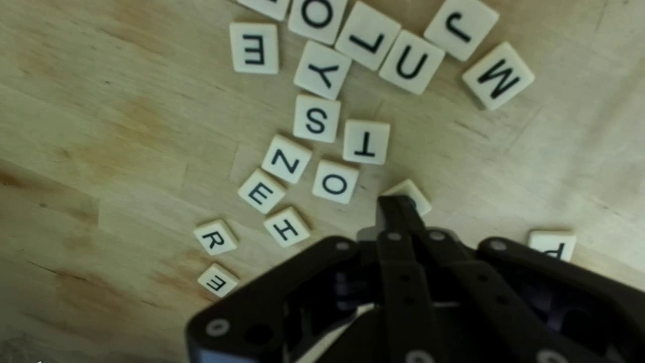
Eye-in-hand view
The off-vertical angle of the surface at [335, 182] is 90°.
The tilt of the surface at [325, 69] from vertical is 89°.
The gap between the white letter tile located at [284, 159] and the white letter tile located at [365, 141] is 1.5cm.
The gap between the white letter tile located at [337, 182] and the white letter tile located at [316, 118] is 1.0cm.
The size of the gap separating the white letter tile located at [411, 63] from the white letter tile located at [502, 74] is 1.0cm.
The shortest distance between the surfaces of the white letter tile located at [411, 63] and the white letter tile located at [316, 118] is 2.0cm.
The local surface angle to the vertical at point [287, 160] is 89°.
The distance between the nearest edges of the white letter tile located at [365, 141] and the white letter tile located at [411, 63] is 1.7cm.
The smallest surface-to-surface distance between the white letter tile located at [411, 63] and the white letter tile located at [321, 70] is 1.2cm.
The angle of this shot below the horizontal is 58°.
